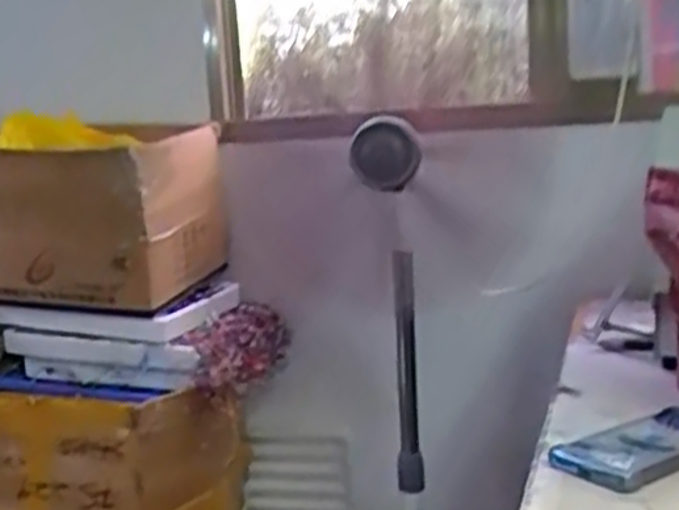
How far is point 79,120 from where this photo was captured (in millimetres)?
1540

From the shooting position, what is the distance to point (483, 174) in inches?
42.81

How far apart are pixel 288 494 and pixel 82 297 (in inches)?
21.60

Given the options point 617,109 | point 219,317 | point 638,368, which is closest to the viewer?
point 638,368

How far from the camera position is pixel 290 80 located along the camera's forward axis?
1.702 metres

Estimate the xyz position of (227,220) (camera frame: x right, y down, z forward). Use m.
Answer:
(-0.191, -0.060, 1.535)

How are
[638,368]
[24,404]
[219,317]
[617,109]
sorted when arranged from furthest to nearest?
[219,317] > [24,404] > [617,109] > [638,368]

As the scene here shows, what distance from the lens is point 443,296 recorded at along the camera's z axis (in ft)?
4.069

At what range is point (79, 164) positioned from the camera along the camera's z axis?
135.1 cm

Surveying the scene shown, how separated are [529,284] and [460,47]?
1.949 ft

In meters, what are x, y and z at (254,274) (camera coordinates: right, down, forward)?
(-0.147, 0.033, 1.549)

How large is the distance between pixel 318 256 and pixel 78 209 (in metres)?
0.373

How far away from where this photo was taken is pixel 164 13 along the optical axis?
1.469 metres

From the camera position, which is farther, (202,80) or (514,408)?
(202,80)

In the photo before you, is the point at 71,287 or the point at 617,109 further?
the point at 71,287

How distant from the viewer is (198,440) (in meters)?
1.359

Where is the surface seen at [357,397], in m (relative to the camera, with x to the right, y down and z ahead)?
(0.030, 0.234, 1.475)

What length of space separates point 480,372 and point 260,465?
579 millimetres

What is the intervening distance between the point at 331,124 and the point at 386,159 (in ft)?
0.445

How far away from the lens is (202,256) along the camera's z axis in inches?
60.70

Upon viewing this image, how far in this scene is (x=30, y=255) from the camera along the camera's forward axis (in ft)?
4.550

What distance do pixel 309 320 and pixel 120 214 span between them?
36.2cm
